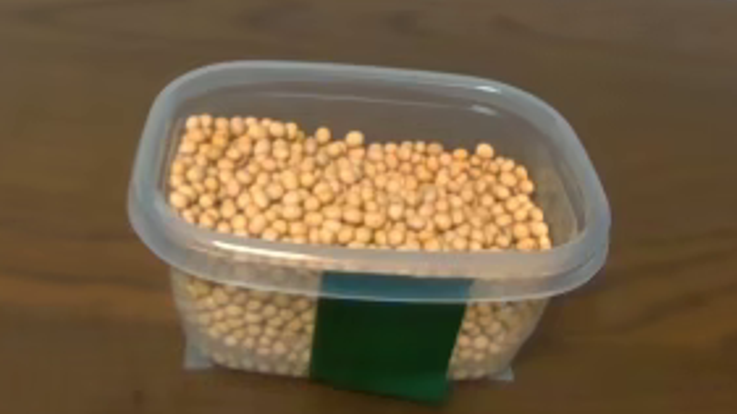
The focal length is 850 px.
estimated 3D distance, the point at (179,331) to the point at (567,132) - 164 mm
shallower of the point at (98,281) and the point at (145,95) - the point at (98,281)
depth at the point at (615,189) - 432 mm
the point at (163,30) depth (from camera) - 502 mm
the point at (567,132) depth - 326 mm
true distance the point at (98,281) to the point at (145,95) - 140 mm
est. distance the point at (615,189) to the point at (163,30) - 274 mm
